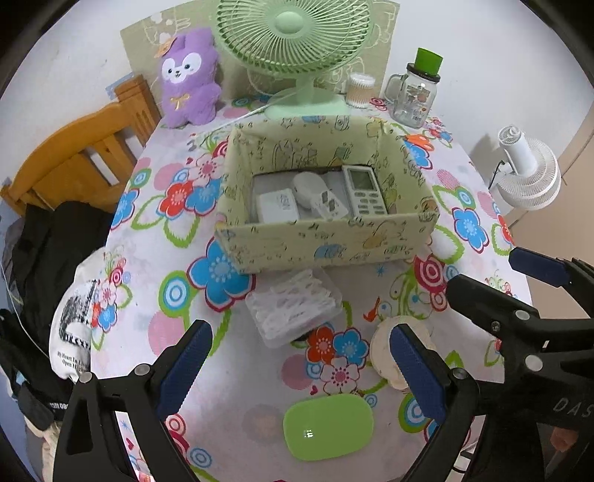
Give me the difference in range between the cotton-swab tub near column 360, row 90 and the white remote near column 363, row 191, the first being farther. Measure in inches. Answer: 4.0 inches
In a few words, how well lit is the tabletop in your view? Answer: Bright and evenly lit
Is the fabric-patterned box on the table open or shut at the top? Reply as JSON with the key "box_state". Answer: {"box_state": "open"}
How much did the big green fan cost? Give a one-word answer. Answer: Unknown
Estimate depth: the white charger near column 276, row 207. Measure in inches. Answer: 9.9 inches
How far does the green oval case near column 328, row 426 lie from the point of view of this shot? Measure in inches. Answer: 7.2 inches
